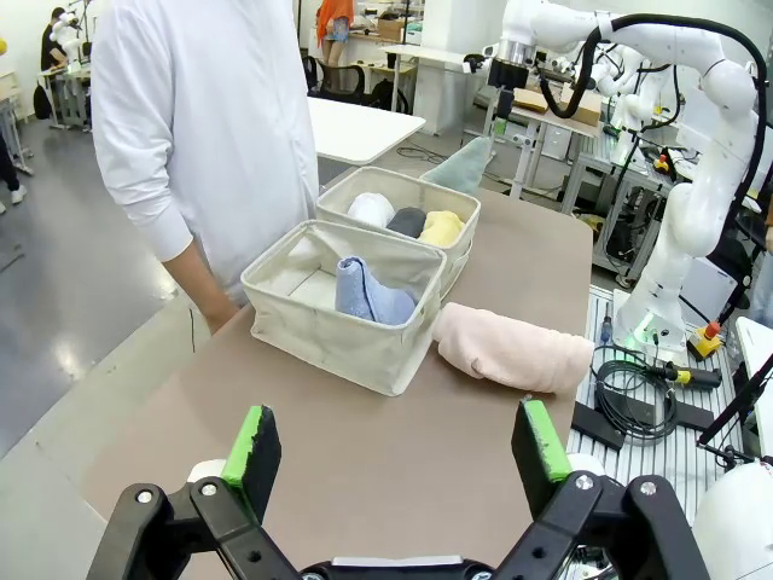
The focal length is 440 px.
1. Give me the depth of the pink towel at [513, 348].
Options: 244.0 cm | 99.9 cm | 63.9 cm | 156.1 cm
63.9 cm
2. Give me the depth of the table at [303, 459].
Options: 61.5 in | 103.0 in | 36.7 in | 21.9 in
21.9 in
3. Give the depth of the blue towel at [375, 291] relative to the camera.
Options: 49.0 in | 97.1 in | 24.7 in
24.7 in
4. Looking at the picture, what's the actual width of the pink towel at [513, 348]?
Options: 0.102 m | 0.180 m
0.102 m
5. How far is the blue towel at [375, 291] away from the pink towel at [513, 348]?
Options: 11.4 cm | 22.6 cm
22.6 cm
